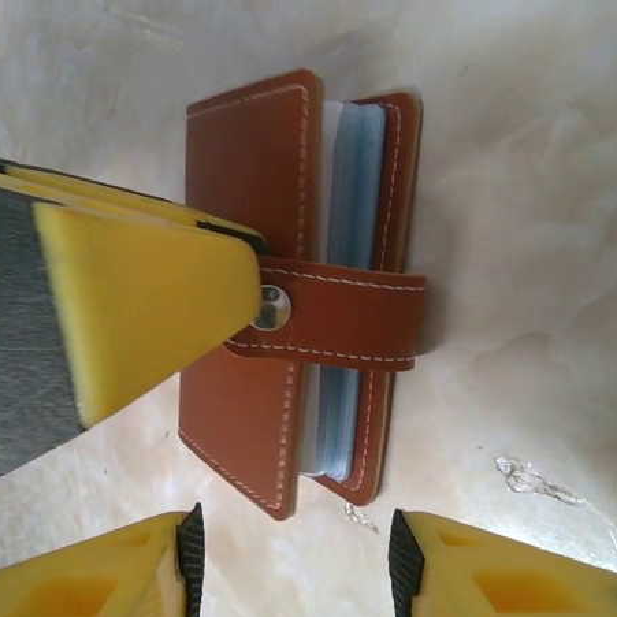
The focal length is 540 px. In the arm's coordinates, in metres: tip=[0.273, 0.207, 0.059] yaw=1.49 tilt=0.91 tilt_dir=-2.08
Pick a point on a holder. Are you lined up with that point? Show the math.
Holder: at (244, 178)
Where the gripper would land if lowered vertically: (456, 469)
Offset right in the image ~ -0.045 m
Offset up in the image ~ 0.070 m
Image right, in the arm's axes = (cos(yaw), sin(yaw)) = (cos(1.49), sin(1.49)) = (0.081, 0.997)
Image up, in the arm's axes = (-sin(yaw), cos(yaw)) = (-0.997, 0.081)
Move = offset right * image right + offset up * image up = -0.045 * (0.081, 0.997) + 0.070 * (-0.997, 0.081) = (-0.073, -0.039) m
Goal = tip + move = (0.273, 0.207) + (-0.073, -0.039) = (0.200, 0.168) m
Length of the move = sqrt((-0.073)**2 + (-0.039)**2) = 0.083 m
Lined up (within 0.02 m)? 0.083 >= 0.02, so no
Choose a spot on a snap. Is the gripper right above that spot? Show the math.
Snap: at (274, 305)
Where the gripper would land if lowered vertically: (456, 469)
Offset right in the image ~ -0.021 m
Offset up in the image ~ 0.039 m
Image right, in the arm's axes = (cos(yaw), sin(yaw)) = (cos(1.49), sin(1.49)) = (0.081, 0.997)
Image up, in the arm's axes = (-sin(yaw), cos(yaw)) = (-0.997, 0.081)
Move = offset right * image right + offset up * image up = -0.021 * (0.081, 0.997) + 0.039 * (-0.997, 0.081) = (-0.041, -0.018) m
Goal = tip + move = (0.273, 0.207) + (-0.041, -0.018) = (0.232, 0.189) m
Length of the move = sqrt((-0.041)**2 + (-0.018)**2) = 0.045 m
Lined up (within 0.02 m)? 0.045 >= 0.02, so no
